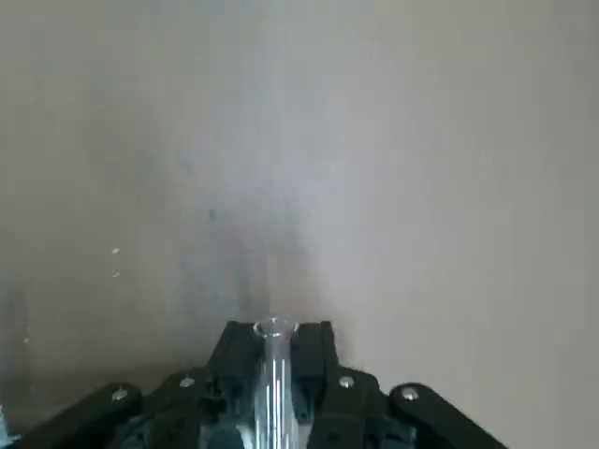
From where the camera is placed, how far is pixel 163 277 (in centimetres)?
21.0

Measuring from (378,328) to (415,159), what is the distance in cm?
10.7

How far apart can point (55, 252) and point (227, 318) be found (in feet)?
0.347

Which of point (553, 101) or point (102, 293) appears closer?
point (102, 293)

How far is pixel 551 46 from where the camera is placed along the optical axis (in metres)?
0.242

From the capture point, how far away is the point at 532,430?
219 millimetres

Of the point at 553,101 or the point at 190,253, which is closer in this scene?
the point at 190,253

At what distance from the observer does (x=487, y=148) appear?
232 millimetres

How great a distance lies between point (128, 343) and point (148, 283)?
35 mm

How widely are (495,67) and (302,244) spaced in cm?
17.3

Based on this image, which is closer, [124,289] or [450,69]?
[124,289]

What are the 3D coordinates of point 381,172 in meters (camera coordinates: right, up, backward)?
(0.049, 0.035, -0.225)

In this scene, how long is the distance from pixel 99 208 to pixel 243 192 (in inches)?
3.31

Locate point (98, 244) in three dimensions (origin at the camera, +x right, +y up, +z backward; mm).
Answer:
(-118, -9, -208)

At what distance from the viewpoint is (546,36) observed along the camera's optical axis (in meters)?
0.242

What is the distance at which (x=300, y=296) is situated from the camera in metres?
0.215

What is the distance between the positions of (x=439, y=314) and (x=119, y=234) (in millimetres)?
197

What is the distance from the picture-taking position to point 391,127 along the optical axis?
0.228 meters

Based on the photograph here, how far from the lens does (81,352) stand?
203mm

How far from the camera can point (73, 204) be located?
0.209 m

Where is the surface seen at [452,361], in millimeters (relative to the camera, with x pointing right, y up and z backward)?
(91, -81, -219)
